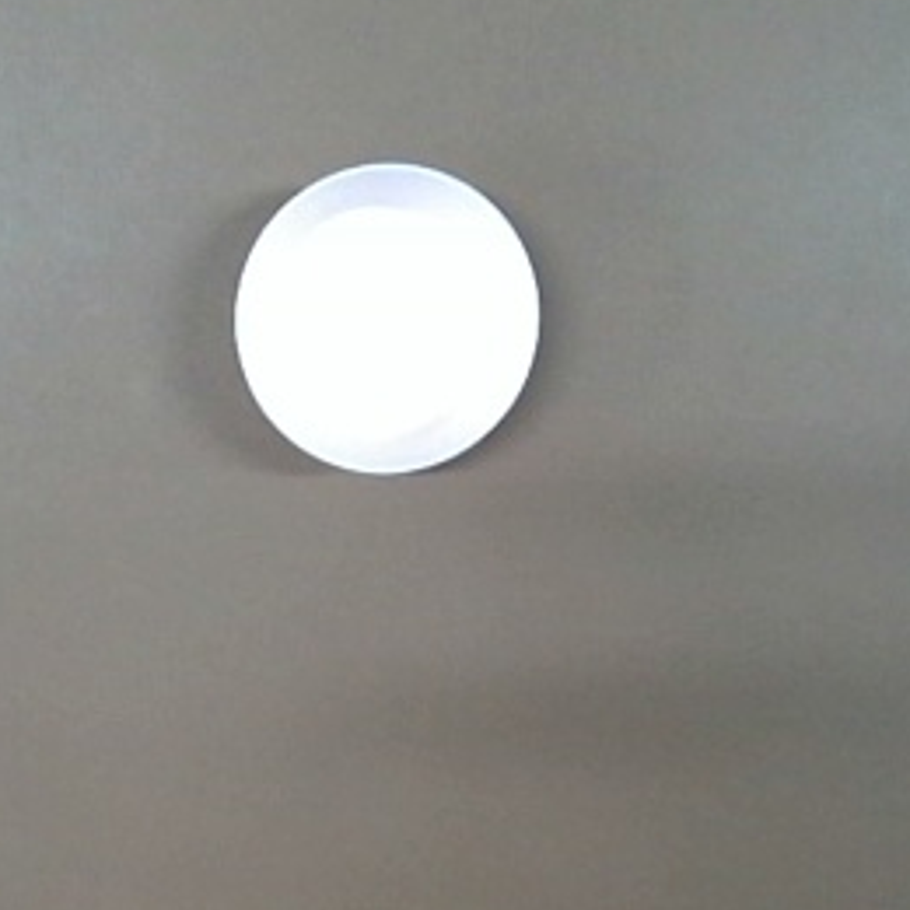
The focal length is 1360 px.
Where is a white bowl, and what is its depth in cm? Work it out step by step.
Location: (390, 302)
Opposite edges: (386, 166), (386, 470)
Apparent size = 470 - 166 = 304 px
Real size: about 12.3 cm
Distance from the camera = focal length * real size / apparent size = 1360 * 12.3 / 304 = 55.0 cm
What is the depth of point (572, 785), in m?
0.623
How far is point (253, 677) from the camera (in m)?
0.613
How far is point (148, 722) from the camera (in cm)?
61.7
